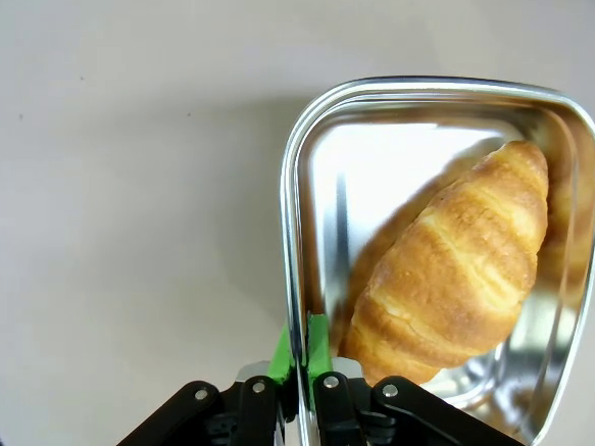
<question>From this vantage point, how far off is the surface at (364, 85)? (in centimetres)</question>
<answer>The surface at (364, 85) sits about 13 centimetres away.</answer>
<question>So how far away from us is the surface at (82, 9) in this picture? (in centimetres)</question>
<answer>Looks like 18 centimetres.</answer>
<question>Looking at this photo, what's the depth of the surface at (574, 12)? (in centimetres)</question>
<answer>20 centimetres or so.</answer>
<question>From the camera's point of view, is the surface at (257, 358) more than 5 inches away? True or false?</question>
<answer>True</answer>
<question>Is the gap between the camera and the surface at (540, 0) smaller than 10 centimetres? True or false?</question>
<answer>False</answer>
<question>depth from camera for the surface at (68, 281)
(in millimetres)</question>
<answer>It's 211 millimetres away.</answer>
